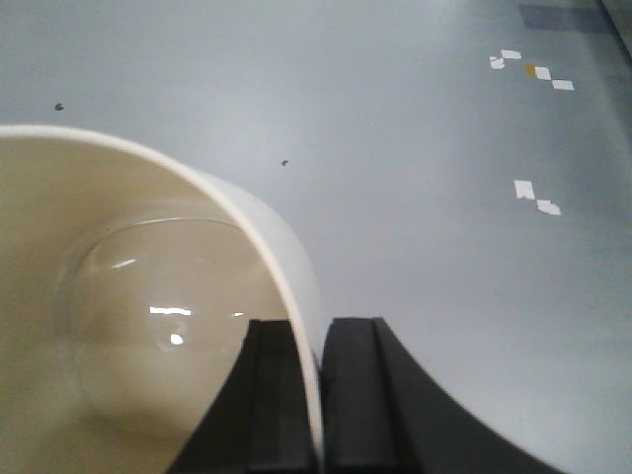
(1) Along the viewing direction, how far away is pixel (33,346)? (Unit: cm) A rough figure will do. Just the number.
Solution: 16
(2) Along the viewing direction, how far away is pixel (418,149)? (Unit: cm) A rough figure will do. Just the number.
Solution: 138
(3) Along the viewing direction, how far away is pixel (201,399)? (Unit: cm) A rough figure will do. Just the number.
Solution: 17
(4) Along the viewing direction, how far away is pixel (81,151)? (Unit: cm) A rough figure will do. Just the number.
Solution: 12
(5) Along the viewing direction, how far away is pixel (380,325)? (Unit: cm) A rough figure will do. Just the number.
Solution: 11
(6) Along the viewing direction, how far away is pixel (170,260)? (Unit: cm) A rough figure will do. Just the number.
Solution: 17
